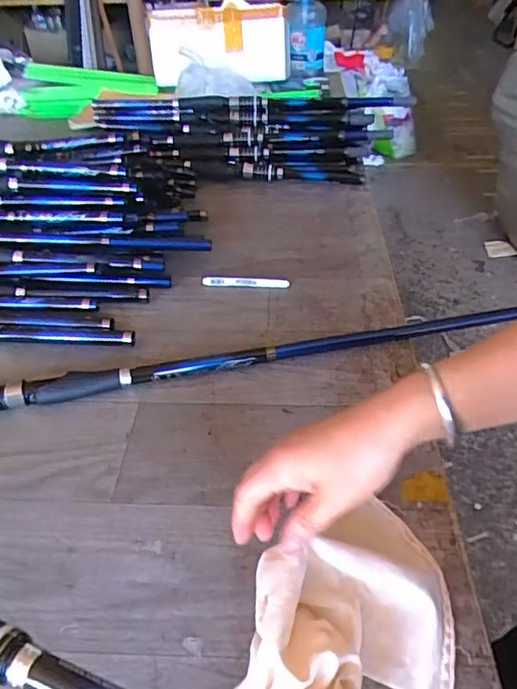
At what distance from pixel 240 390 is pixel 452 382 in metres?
0.298

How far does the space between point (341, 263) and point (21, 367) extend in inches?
18.04

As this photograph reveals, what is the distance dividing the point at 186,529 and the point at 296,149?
2.476 feet

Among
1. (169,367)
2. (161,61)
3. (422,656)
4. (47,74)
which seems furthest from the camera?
(47,74)

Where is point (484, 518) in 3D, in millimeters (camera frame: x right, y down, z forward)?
(570, 440, 1323)

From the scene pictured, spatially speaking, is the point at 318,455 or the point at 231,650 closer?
the point at 318,455

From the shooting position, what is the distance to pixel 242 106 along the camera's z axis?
38.89 inches

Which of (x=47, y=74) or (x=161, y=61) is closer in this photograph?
(x=161, y=61)

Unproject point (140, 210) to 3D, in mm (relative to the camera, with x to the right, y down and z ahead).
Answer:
(-171, -194, 757)

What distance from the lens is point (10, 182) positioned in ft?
2.423

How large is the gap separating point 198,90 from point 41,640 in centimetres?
109.4

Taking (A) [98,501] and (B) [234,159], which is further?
(B) [234,159]

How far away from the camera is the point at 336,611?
1.278ft

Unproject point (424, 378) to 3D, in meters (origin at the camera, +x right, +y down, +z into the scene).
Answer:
(0.108, 0.022, 0.340)

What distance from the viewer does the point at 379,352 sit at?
62.9cm

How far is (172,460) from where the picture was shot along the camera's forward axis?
52.1 cm

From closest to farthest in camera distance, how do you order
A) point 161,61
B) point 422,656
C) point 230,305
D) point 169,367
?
1. point 422,656
2. point 169,367
3. point 230,305
4. point 161,61

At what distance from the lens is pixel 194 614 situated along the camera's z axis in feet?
1.354

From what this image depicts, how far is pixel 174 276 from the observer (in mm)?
744

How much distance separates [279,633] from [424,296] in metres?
1.734

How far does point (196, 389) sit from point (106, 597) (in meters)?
0.236

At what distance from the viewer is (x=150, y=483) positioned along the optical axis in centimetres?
50.1

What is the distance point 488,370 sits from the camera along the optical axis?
32.9 cm
